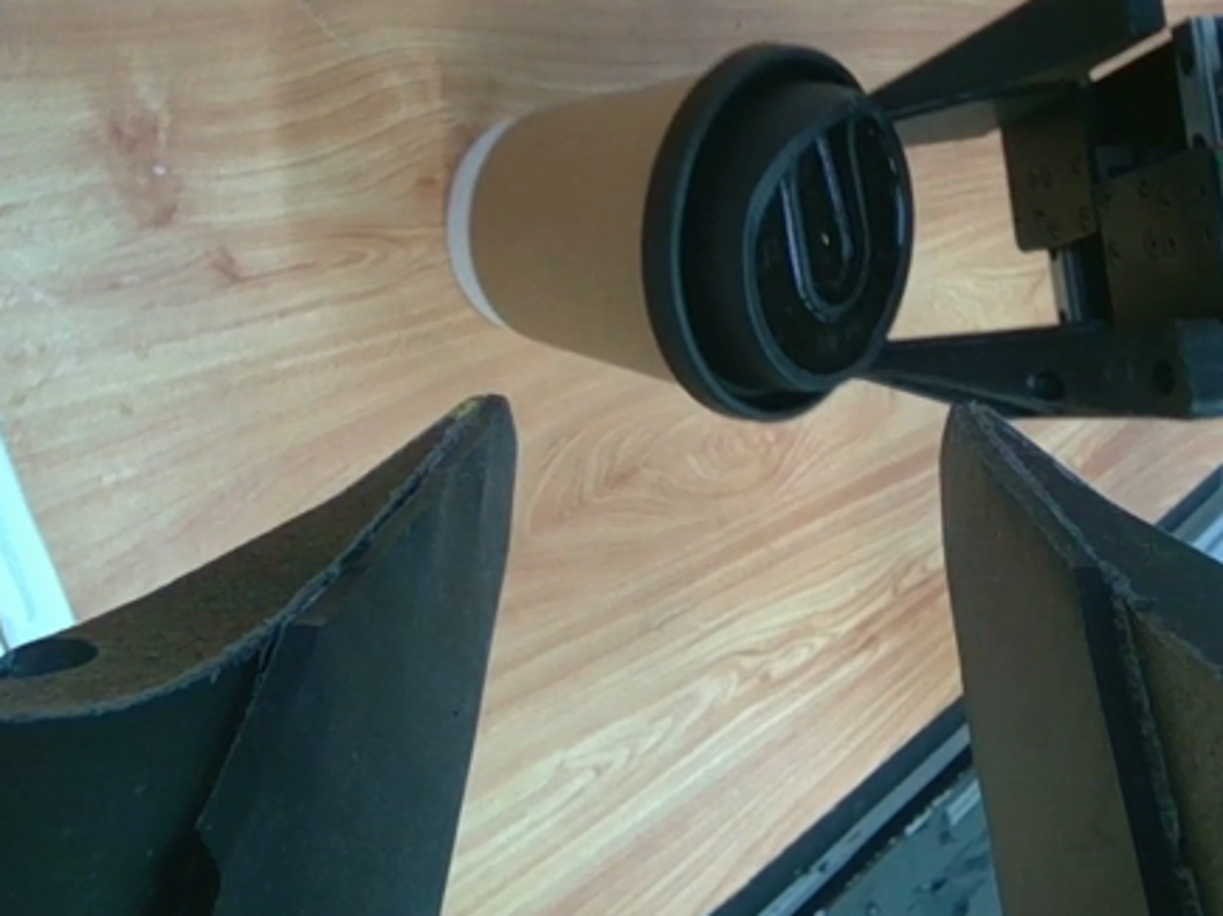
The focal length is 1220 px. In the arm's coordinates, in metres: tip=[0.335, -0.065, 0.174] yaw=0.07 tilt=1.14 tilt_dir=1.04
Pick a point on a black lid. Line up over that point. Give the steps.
Black lid: at (779, 232)
Going straight down, the gripper lands at: (111, 345)
Gap right in the picture ≈ 0.096 m
Gap up in the picture ≈ 0.026 m
Picture right, in the arm's axes = (cos(yaw), sin(yaw)) = (cos(0.07), sin(0.07)) = (0.998, 0.070)
Picture up, in the arm's axes = (-sin(yaw), cos(yaw)) = (-0.070, 0.998)
Move = gap right × picture right + gap up × picture up = 0.096 × (0.998, 0.070) + 0.026 × (-0.070, 0.998) = (0.094, 0.033) m
New position = tip + move = (0.335, -0.065) + (0.094, 0.033) = (0.429, -0.032) m
Length of the move = √(0.094² + 0.033²) = 0.100 m
Lined up before the move (within 0.02 m)? 0.100 ≥ 0.02, so no
